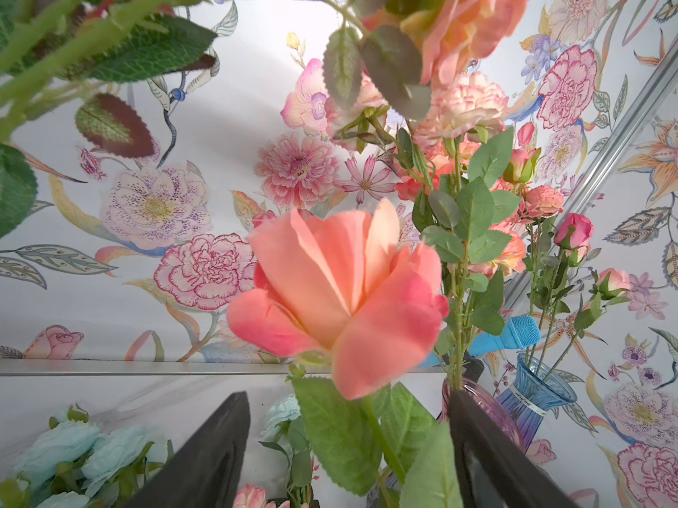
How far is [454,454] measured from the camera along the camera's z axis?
9.1cm

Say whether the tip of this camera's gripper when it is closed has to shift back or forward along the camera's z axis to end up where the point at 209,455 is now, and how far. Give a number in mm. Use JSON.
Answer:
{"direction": "back", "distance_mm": 24}

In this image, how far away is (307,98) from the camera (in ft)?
1.237

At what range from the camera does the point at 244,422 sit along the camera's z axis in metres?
0.094

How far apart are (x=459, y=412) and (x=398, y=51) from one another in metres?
0.122

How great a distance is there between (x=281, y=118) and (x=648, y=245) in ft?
2.624

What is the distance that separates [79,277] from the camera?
14.78 inches

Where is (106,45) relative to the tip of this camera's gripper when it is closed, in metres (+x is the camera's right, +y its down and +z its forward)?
(-0.083, -0.115, 0.003)

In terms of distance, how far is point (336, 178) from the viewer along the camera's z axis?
0.445 m

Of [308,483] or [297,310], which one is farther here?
[308,483]

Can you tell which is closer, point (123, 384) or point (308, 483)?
point (308, 483)

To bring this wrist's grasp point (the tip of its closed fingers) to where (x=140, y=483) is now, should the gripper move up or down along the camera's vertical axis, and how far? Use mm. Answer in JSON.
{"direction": "down", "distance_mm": 162}

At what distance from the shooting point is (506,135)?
8.92 inches

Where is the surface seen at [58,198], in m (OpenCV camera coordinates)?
(-0.313, -0.059, 0.331)

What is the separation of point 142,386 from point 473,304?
1.454 ft

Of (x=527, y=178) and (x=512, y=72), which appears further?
(x=512, y=72)

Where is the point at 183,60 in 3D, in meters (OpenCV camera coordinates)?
(-0.060, -0.070, 0.111)

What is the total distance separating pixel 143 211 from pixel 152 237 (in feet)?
0.116

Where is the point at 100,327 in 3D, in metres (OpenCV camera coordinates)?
(-0.332, 0.096, 0.414)

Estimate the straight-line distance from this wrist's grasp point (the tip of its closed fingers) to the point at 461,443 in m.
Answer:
0.035

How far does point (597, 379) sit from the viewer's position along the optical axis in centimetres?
62.3

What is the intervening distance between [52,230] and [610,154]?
1067 mm

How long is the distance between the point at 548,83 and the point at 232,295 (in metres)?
0.682

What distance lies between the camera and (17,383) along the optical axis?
0.353m

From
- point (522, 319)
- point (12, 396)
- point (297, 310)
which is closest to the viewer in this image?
point (297, 310)

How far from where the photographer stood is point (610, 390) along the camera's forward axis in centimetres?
60.4

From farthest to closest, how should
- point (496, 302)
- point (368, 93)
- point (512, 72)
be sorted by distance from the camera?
1. point (512, 72)
2. point (496, 302)
3. point (368, 93)
